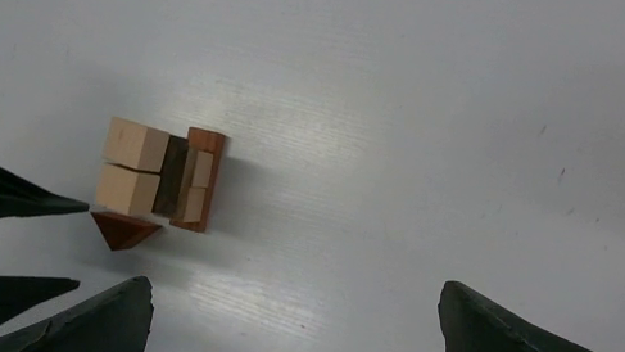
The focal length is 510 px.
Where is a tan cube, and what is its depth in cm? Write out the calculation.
Pixel: (126, 192)
Edge pixels: (99, 184), (154, 197)
Size in pixels = √((154 − 99)² + (197 − 184)²) = 57 px
Actual size ≈ 3.8 cm
Depth = focal length × actual size ÷ size in pixels = 510 × 3.8 ÷ 57 = 34.0 cm
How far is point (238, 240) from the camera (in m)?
0.451
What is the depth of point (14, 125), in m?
0.505
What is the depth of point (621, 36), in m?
0.371
